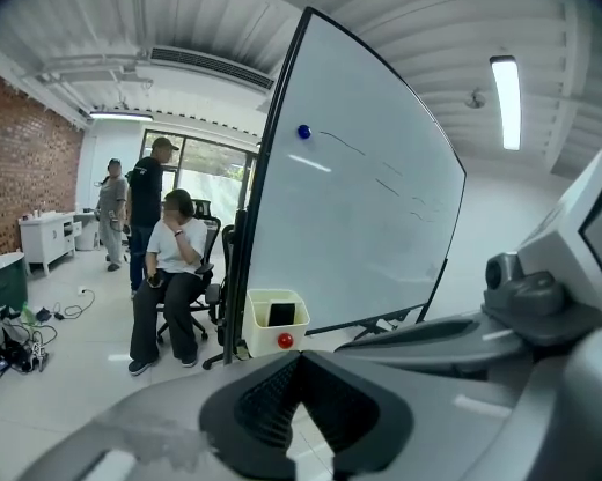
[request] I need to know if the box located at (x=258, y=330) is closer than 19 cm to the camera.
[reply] no
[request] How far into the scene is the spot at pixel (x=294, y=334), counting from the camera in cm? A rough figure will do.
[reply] 31
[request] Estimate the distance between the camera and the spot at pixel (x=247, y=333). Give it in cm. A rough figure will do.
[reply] 33
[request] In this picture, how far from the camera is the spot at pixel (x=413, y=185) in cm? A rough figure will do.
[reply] 56
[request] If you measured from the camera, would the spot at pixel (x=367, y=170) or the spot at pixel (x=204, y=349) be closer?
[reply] spot at pixel (x=367, y=170)
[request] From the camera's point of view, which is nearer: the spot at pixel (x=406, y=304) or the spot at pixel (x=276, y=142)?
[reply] spot at pixel (x=276, y=142)
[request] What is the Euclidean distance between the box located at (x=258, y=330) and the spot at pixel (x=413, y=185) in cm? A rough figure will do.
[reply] 65
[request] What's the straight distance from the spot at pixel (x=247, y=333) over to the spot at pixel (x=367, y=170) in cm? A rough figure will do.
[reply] 49
